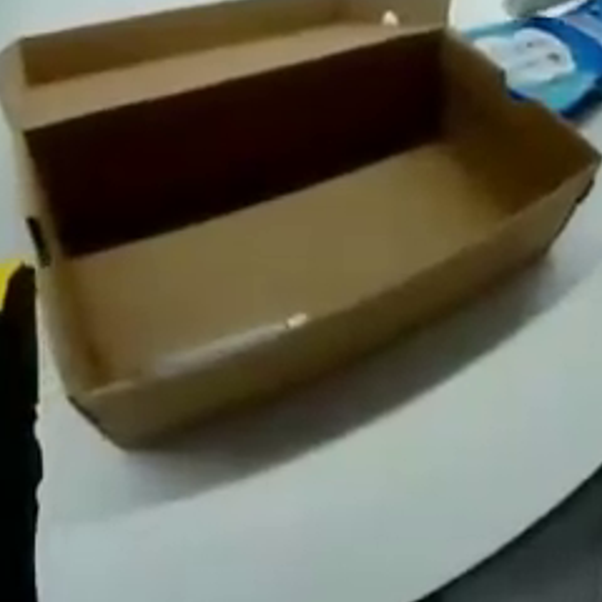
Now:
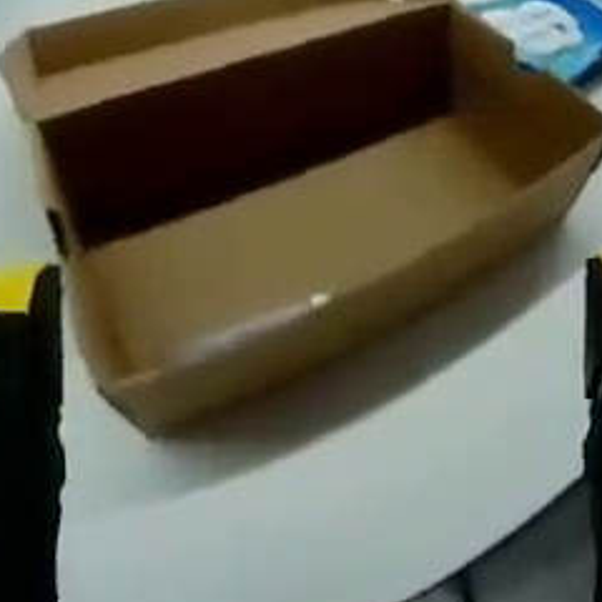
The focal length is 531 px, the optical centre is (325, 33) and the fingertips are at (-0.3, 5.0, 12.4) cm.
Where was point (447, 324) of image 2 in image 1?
[428, 349]
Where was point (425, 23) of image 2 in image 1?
[416, 49]
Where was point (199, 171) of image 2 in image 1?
[185, 187]
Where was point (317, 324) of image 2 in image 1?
[295, 344]
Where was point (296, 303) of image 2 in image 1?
[274, 322]
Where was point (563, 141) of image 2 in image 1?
[551, 171]
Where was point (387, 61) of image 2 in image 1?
[378, 85]
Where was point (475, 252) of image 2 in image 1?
[459, 278]
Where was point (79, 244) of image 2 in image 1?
[60, 253]
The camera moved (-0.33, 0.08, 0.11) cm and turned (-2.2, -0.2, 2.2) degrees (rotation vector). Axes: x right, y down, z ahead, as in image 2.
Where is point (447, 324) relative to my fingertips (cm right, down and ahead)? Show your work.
Match in image 1: (428, 349)
Lens distortion: too large to triangulate
Estimated depth: about 25.8 cm
Right of the camera: about 6.8 cm
Down from the camera: about 16.2 cm
From the fingertips = (right, down, depth) - fingertips = (6.8, 16.2, 25.8) - (-0.3, 5.0, 12.4) = (7.1, 11.2, 13.4) cm
Is that point where the fingertips would close? no
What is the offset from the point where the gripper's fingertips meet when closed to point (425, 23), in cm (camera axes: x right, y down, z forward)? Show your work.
Match in image 1: (416, 49)
Lens distortion: small
With the camera's turn undone = (416, 49) rotated by (2.2, 0.2, -2.2) degrees = (418, 25)
Shift in x = 418 - 425 = -7 px, too small to triangulate
Estimated depth: about 36.7 cm
Right of the camera = (x - centre x) * depth / focal length = (425 - 325) * 36.7 / 531 = 6.9 cm
Down from the camera = (y - centre y) * depth / focal length = (23 - 33) * 36.7 / 531 = -0.7 cm
From the fingertips = (right, down, depth) - fingertips = (6.9, -0.7, 36.7) - (-0.3, 5.0, 12.4) = (7.2, -5.7, 24.3) cm
Is that point where the fingertips would close? no
